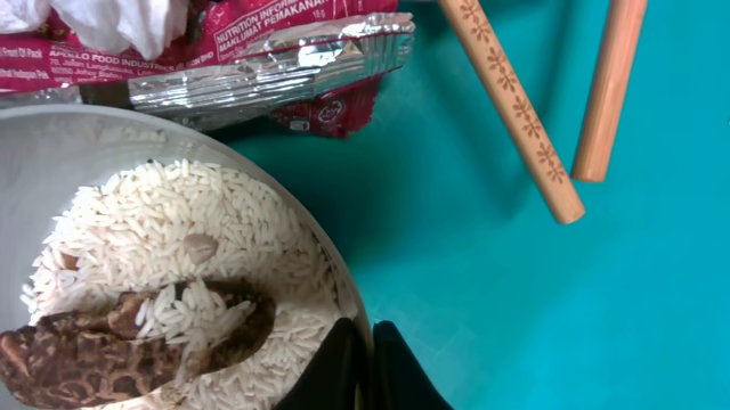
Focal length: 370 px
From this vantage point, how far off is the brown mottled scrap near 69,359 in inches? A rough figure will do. 4 inches
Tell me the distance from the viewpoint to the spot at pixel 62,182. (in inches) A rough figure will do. 4 inches
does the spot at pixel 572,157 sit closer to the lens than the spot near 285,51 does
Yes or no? no
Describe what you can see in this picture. A pale bowl holding white grains and a brown mottled piece sits beside crumpled shiny wrappers and two wooden sticks, with a dark gripper tip at the bottom edge.
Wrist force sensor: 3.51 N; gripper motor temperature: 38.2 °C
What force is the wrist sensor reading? The wrist force sensor reads 3.51 N.
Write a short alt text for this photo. A close view from a gripper of a bowl of grains next to wrappers and wooden sticks.
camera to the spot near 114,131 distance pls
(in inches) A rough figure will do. 4 inches
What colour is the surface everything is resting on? Teal blue
